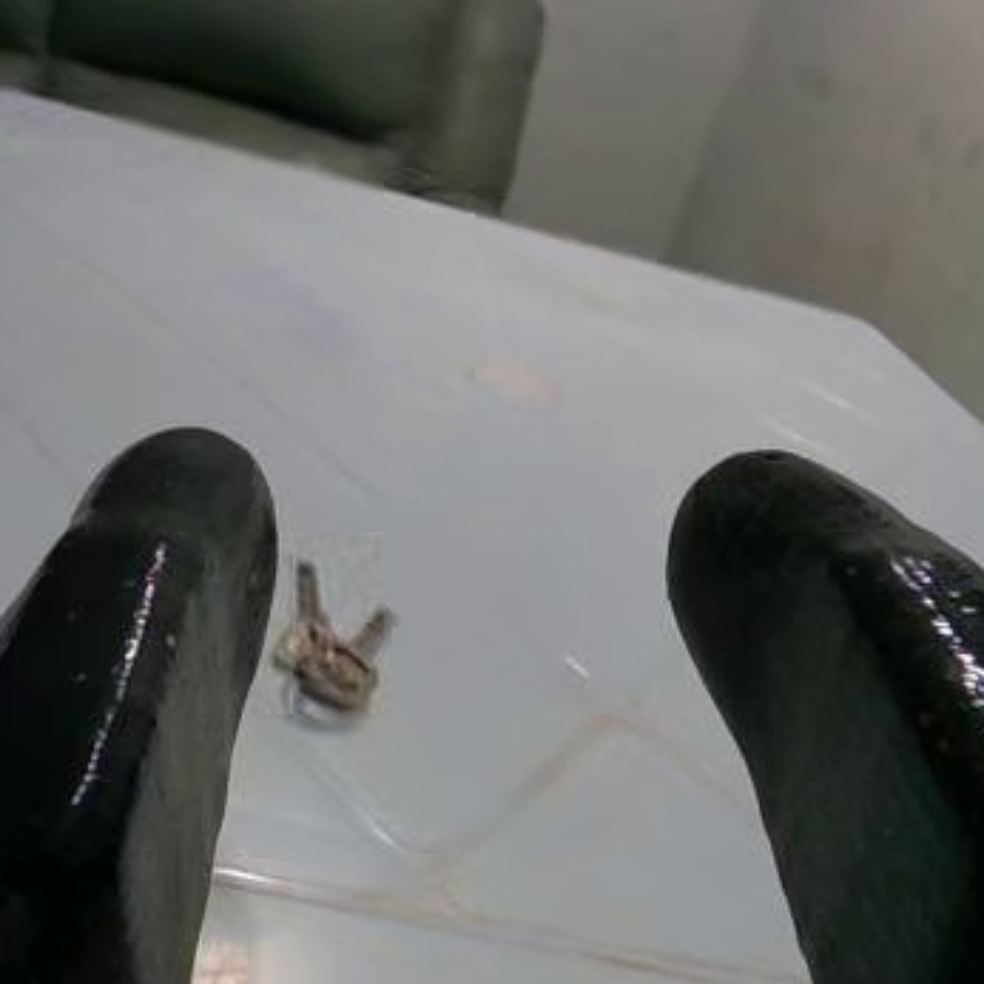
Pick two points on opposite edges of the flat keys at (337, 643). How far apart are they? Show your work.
Real span ≈ 2.7 cm
Edge pixels: (288, 630), (375, 654)
Span in pixels = √((375 − 288)² + (654 − 630)²) = 90 px
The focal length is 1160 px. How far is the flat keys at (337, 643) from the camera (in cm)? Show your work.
Depth = focal length × real span ÷ span in pixels = 1160 × 2.7 ÷ 90 = 34.8 cm
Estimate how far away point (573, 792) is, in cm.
31.7
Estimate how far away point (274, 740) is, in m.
0.30
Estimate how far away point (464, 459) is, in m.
0.51
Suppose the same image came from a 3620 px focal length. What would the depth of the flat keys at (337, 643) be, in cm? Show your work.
Depth = focal length × real span ÷ span in pixels = 3620 × 2.7 ÷ 90 = 108.6 cm
